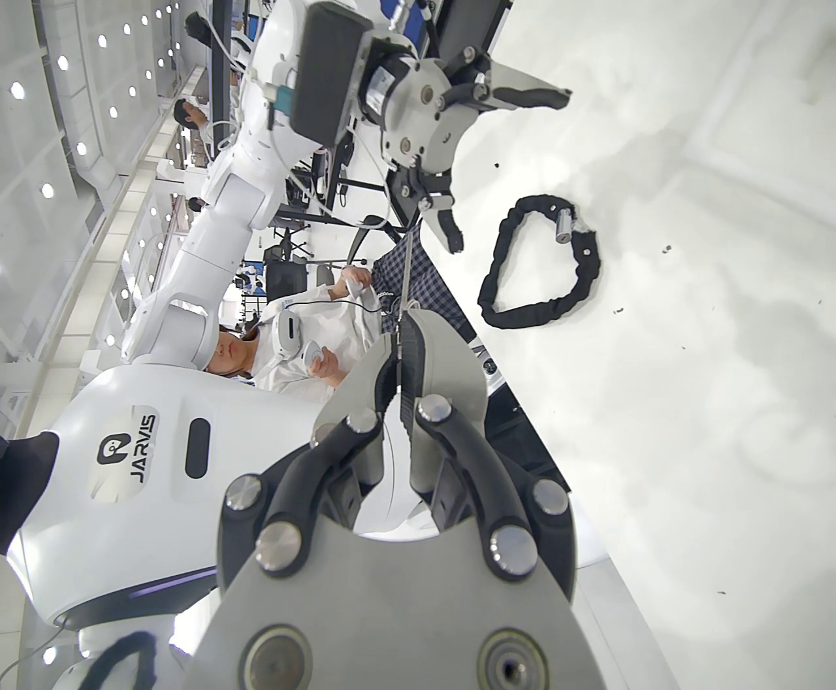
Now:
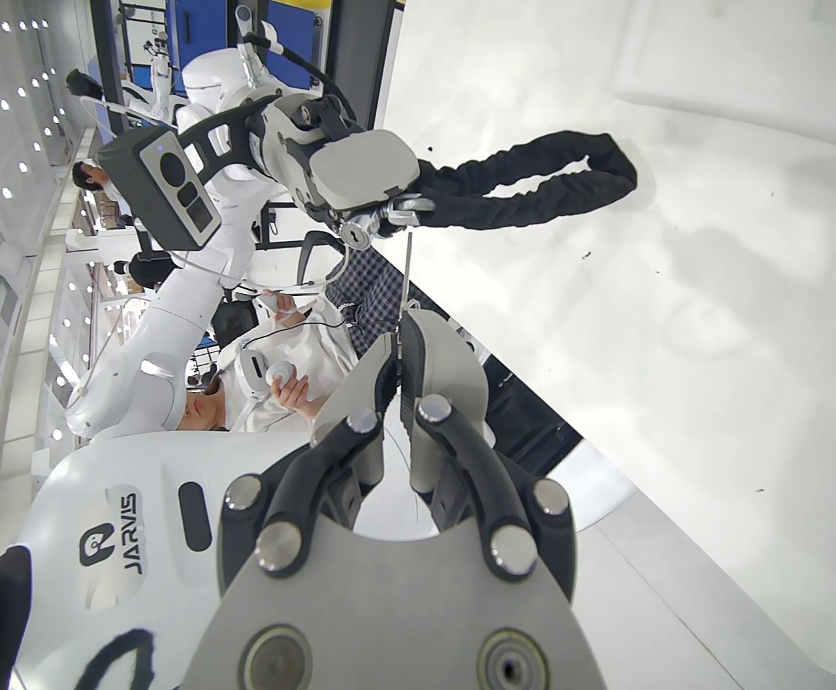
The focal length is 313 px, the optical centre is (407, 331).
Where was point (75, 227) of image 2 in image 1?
[167, 158]
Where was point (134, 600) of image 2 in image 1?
[131, 502]
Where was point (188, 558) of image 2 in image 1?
[183, 482]
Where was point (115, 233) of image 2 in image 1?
[201, 171]
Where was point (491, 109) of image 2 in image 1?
[564, 141]
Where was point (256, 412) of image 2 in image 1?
[279, 368]
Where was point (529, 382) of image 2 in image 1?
[531, 418]
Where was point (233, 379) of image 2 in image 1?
[269, 333]
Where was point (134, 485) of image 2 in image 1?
[156, 408]
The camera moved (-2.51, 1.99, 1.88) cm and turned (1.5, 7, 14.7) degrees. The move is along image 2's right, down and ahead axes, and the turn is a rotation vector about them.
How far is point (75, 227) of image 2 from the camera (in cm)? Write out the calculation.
Match in image 1: (167, 158)
Lens distortion: too large to triangulate
Depth by eye ≈ 440.4 cm
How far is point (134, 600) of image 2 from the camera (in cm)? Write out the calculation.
Match in image 1: (131, 502)
Lens distortion: too large to triangulate
Depth by eye ≈ 20.8 cm
